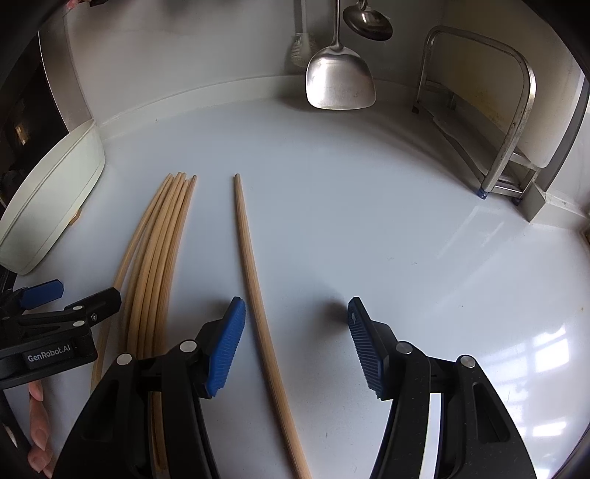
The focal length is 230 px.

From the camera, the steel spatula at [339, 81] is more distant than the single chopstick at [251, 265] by 3.4 inches.
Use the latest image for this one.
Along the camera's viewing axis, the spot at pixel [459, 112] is 9.9 inches out.
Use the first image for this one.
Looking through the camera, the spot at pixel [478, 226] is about 6.0 inches away.
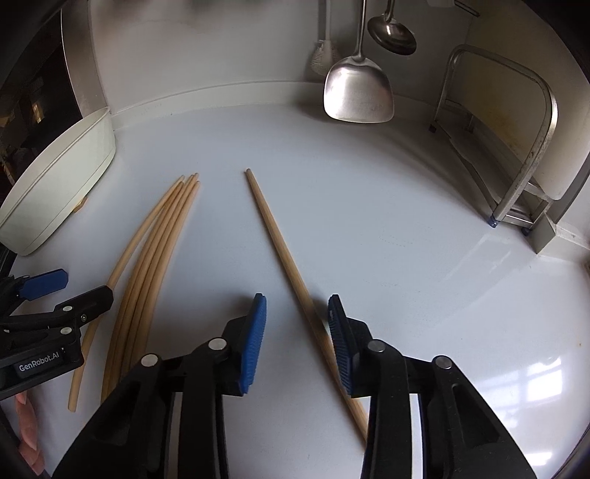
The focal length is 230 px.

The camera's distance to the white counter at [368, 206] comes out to 6.9 inches.
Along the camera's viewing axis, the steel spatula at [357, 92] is 8.9 inches out.
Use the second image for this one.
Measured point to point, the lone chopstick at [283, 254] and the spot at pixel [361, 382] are 3.8 inches apart.
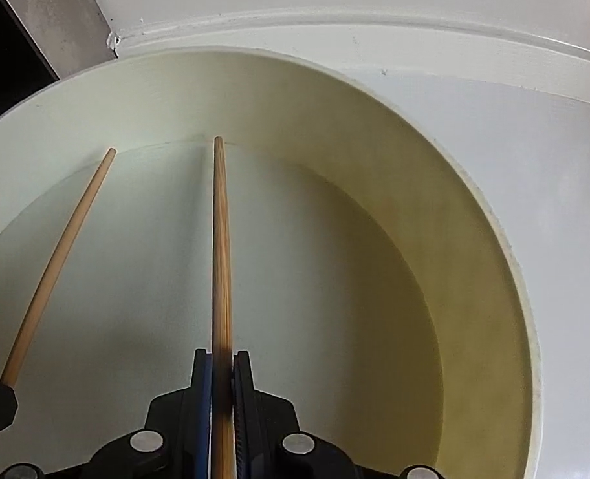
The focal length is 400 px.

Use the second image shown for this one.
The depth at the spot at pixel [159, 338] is 4.5 inches.
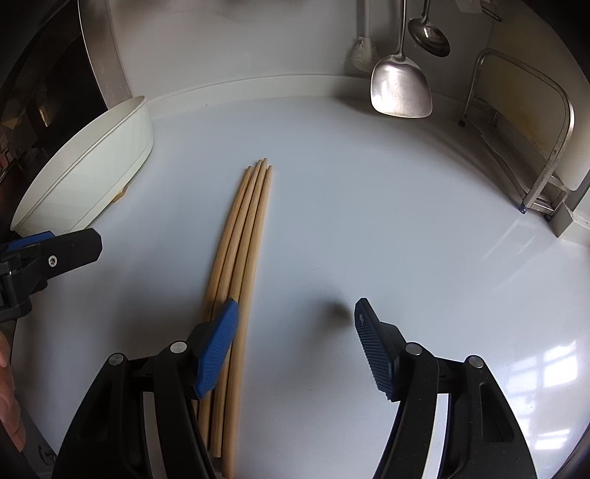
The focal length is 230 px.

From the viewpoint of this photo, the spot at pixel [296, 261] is 5.8 inches away.
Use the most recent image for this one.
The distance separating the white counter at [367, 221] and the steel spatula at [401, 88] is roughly 8.8 inches.
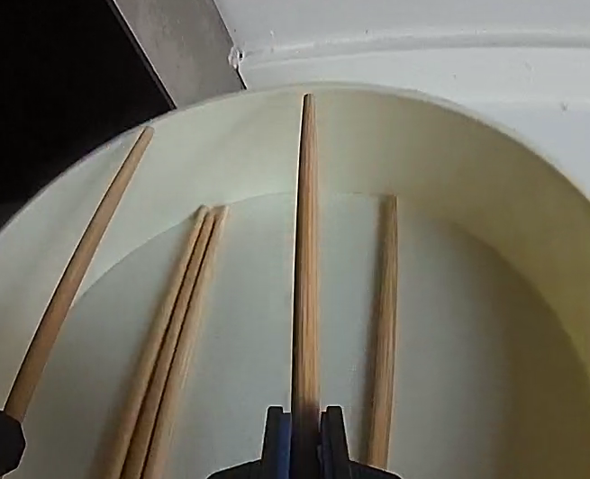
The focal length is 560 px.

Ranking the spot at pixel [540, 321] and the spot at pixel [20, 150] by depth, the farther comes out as the spot at pixel [20, 150].
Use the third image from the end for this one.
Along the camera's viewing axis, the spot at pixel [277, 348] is 6.0 inches out.
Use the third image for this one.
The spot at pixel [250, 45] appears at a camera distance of 9.9 inches.
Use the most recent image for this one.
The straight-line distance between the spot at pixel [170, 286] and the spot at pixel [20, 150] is 6.3 inches.
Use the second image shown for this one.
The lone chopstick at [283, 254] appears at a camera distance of 5.8 inches.
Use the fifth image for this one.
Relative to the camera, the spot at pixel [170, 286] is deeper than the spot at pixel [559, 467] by 3.5 inches.
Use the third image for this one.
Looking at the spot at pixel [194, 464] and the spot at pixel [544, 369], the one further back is the spot at pixel [544, 369].
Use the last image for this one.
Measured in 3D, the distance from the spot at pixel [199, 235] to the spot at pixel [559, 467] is 7.1 inches.
